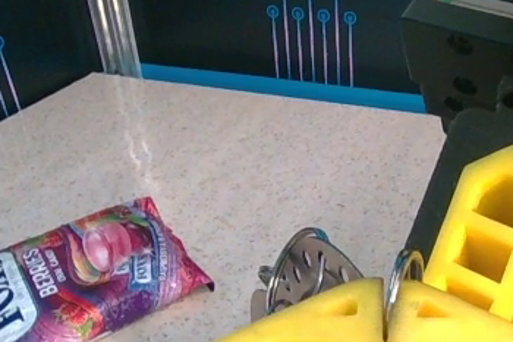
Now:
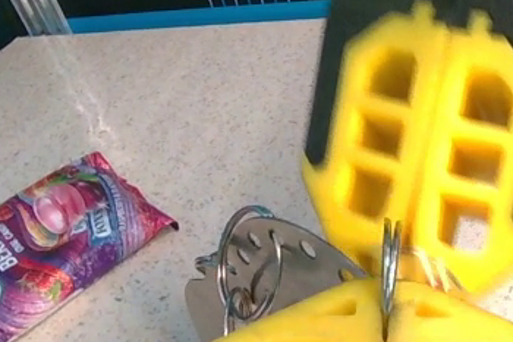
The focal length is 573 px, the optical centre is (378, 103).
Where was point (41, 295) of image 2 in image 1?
[73, 330]
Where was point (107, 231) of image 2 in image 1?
[147, 278]
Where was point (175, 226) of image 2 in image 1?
[211, 287]
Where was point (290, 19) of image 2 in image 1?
[350, 104]
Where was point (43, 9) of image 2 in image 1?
[122, 51]
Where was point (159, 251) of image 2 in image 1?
[190, 309]
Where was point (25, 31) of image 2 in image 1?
[101, 68]
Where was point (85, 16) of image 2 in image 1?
[158, 64]
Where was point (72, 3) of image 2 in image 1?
[149, 50]
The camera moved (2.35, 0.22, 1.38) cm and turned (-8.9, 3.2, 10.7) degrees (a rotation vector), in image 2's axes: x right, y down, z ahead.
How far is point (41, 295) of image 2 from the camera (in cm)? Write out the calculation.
Match in image 1: (73, 330)
Lens distortion: small
Corrected for the turn = (73, 330) rotated by (8.9, -3.2, -10.7) degrees = (88, 291)
Shift in x = 88 - 41 = 47 px
Pixels from centre = 88 - 378 = -290 px
Depth = (focal length * move right - pixels from centre * move ahead) / shift = (573 * 2.35 - (-290) * 1.38) / 47 = (1346.55 - (-400.2)) / 47 = 1746.75 / 47 = 37.2 cm
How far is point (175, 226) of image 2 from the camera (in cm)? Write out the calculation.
Match in image 1: (211, 287)
Lens distortion: small
Corrected for the turn = (211, 287) rotated by (8.9, -3.2, -10.7) degrees = (212, 225)
Shift in x = 212 - 175 = 37 px
Pixels from centre = 212 - 378 = -166 px
Depth = (focal length * move right - pixels from centre * move ahead) / shift = (573 * 2.35 - (-166) * 1.38) / 37 = (1346.55 - (-229.08)) / 37 = 1575.63 / 37 = 42.6 cm
